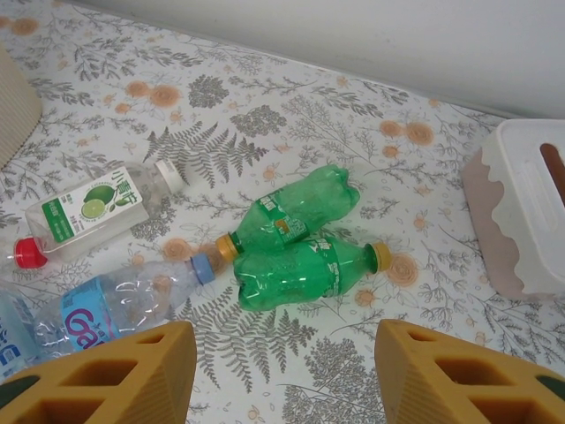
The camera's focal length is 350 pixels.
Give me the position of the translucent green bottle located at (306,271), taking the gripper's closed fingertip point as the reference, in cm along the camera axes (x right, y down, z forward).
2.2, 2.3, 23.7
